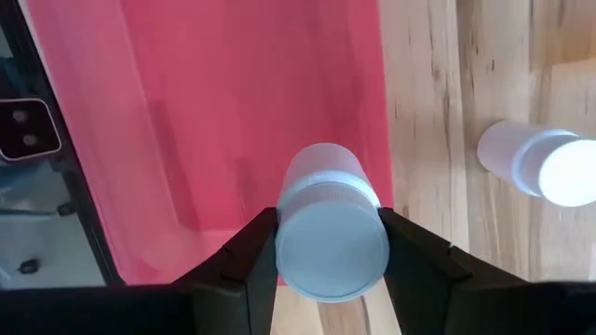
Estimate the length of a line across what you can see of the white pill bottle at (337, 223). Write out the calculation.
Real size ≈ 3.0 cm
Edge pixels: (278, 223), (382, 223)
Apparent size = 382 - 278 = 104 px
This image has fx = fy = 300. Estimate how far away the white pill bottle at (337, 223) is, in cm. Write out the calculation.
Depth = focal length * real size / apparent size = 300 * 3.0 / 104 = 8.7 cm
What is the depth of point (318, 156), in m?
0.13
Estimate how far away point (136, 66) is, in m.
0.23
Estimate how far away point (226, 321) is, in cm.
5.1
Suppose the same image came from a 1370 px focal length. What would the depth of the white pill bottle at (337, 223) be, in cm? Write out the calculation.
Depth = focal length * real size / apparent size = 1370 * 3.0 / 104 = 39.5 cm
